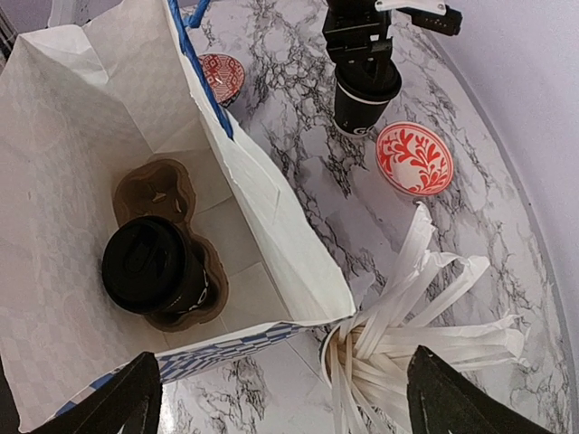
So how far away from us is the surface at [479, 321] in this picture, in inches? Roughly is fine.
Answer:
14 inches
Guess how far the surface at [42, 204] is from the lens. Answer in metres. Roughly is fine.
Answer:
0.18 metres
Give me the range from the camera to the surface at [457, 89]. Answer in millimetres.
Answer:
517 millimetres
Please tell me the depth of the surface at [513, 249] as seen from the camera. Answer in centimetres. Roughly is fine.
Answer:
40 centimetres
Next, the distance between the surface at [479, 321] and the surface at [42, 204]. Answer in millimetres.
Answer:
508 millimetres
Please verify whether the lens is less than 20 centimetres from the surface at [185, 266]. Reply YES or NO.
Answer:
NO
